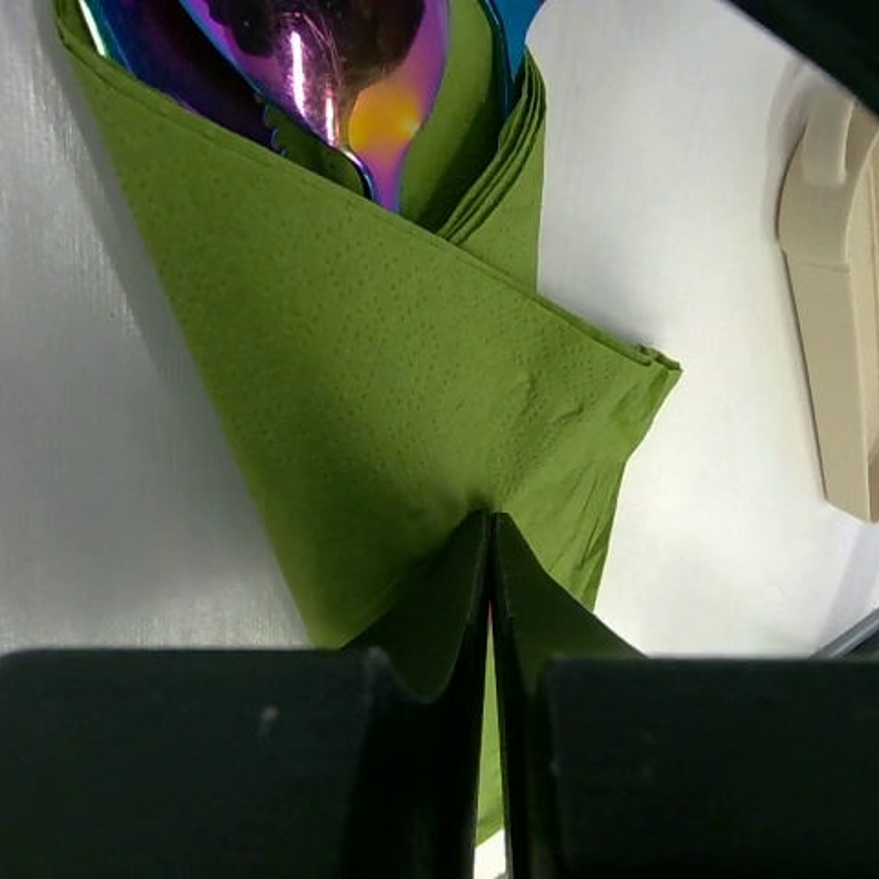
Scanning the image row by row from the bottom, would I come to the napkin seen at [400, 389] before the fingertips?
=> no
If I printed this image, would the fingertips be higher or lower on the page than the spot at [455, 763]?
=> higher
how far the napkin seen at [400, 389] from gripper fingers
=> 0.042 m
